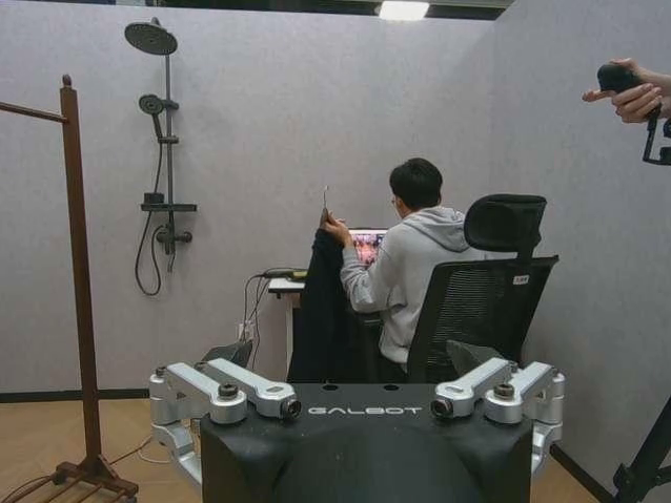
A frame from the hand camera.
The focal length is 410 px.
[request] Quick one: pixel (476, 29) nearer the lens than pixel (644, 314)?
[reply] no
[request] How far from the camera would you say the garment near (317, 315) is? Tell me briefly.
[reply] The range from the camera to the garment near (317, 315) is 1.46 m.
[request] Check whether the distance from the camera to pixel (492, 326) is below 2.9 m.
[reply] yes
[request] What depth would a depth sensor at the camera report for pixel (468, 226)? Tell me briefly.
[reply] From the lens, pixel (468, 226) is about 1.15 m away.
